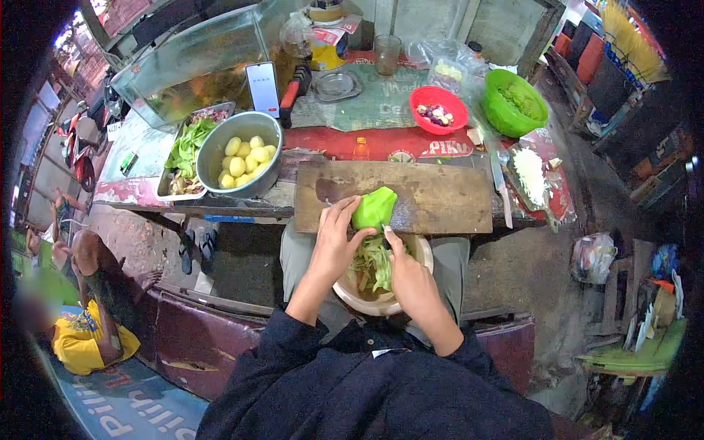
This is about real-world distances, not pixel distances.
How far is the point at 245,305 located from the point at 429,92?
40.13 inches

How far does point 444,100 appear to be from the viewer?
529 mm

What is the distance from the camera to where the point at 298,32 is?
442mm

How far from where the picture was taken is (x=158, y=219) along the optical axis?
3.708 ft

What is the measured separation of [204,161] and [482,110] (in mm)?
748

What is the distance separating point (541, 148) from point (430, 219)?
0.523 meters

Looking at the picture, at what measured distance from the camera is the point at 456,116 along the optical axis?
20.74 inches

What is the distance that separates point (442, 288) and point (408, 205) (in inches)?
7.41

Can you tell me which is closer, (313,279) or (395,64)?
(313,279)

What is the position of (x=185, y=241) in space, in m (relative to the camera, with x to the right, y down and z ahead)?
(-1.057, 0.162, 1.089)

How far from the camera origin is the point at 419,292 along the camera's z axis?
0.323 metres

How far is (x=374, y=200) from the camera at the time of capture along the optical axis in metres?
0.414

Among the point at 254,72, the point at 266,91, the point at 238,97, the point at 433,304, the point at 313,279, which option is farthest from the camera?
the point at 238,97

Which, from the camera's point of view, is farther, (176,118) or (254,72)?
(176,118)

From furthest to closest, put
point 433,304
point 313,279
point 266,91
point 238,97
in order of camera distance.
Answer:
point 238,97 > point 266,91 > point 313,279 > point 433,304

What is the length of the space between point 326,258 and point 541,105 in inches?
28.88

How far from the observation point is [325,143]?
0.521 metres

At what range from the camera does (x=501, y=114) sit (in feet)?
1.584

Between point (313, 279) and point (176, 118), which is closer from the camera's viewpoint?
point (313, 279)

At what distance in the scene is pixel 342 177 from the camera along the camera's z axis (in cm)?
44.9

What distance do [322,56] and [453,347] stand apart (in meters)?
0.774

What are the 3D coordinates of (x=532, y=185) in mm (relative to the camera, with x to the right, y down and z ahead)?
(465, -78, 465)

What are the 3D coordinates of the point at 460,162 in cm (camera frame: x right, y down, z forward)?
(25.4, -13.0, 50.6)
